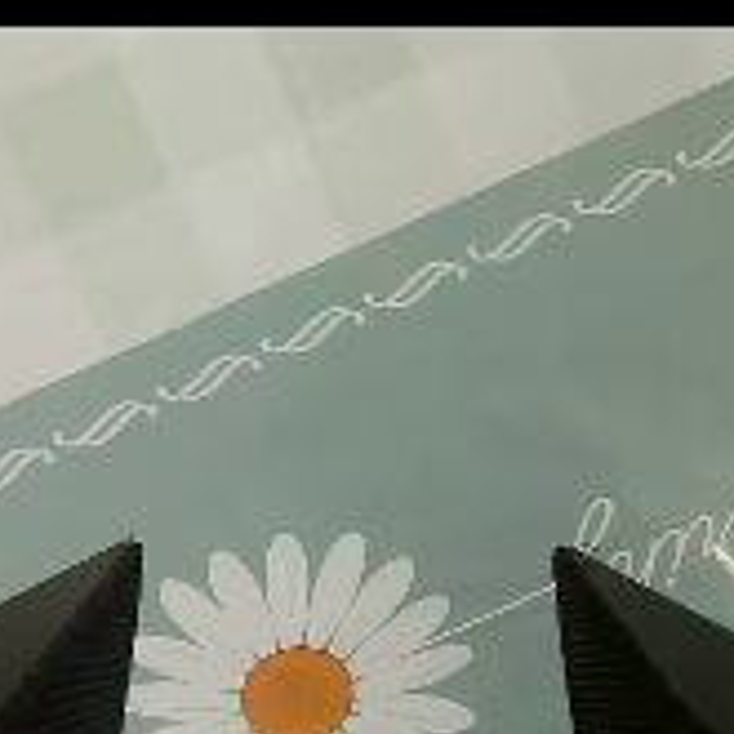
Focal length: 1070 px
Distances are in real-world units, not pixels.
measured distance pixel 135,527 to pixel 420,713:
11.7 cm
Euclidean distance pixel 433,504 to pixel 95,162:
14.7 cm
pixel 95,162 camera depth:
30.5 cm
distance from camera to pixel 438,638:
35.5 cm
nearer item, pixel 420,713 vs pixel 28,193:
Pixel 28,193
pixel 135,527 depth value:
33.2 cm
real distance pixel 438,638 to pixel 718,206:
16.5 cm
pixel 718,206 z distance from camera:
33.2 cm
